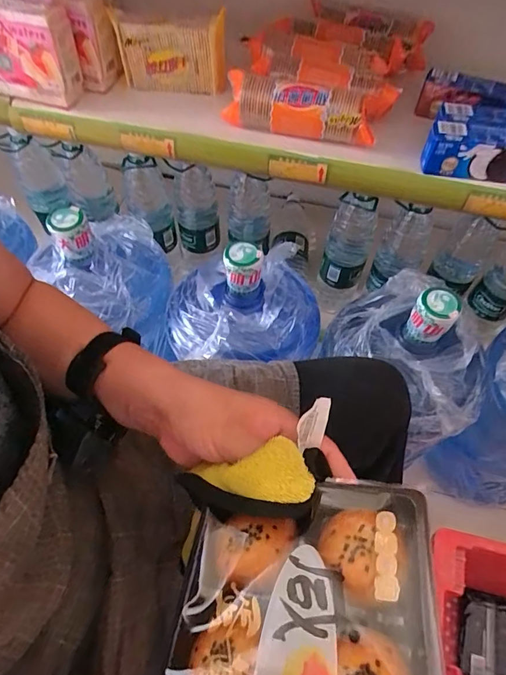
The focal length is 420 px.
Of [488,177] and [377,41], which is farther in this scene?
[377,41]

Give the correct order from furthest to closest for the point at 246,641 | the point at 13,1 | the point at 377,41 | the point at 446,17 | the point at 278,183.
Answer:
the point at 278,183 > the point at 446,17 > the point at 377,41 > the point at 13,1 > the point at 246,641

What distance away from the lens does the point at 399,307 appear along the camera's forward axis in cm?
66.7

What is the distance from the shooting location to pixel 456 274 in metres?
0.84

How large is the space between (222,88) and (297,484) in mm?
680

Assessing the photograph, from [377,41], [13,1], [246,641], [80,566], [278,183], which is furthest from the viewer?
[278,183]

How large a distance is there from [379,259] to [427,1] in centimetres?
43.5

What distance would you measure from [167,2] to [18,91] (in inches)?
11.63

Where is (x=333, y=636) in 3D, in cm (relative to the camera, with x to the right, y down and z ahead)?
(4.0, 15.0, 20.0)

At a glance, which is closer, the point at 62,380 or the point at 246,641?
the point at 246,641

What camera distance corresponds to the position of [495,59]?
88.8 cm

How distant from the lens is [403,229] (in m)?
0.81

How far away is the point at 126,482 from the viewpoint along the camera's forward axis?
0.39m

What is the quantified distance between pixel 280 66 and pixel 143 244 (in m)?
0.35

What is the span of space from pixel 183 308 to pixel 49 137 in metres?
0.36

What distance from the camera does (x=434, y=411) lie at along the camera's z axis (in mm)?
615

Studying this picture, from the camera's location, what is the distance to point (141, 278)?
28.37 inches

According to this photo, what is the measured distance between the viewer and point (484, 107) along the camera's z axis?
636 millimetres

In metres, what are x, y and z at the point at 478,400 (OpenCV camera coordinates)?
(0.349, 0.099, 0.642)

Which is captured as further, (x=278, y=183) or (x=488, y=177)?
(x=278, y=183)

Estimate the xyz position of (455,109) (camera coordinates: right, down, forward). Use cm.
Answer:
(29.4, -32.8, 63.3)

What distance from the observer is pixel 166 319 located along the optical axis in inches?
28.48

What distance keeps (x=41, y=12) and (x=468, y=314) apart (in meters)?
0.73
